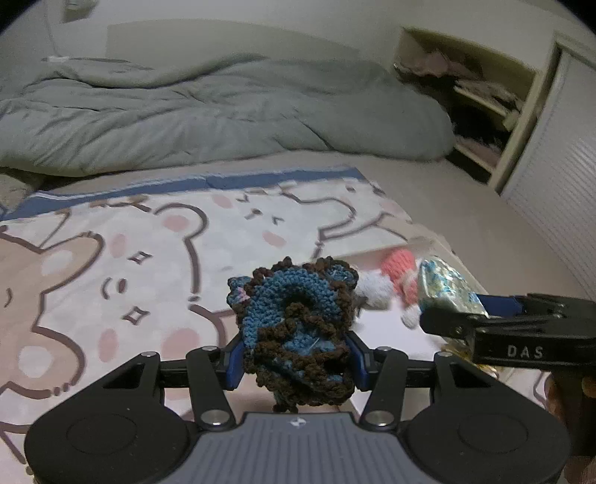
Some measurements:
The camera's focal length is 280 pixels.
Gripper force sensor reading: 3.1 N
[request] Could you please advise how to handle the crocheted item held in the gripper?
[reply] Grip it gently so the yarn loops don't snag or stretch.
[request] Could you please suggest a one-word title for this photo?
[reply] Bedroom
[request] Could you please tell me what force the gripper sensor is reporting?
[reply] The gripper force sensor is reporting 3.1 N.
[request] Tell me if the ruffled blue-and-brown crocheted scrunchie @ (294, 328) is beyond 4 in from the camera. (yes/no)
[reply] Yes
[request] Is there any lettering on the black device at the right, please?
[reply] Yes, there is.
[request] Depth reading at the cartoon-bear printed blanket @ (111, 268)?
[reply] Approx. 13.2 in
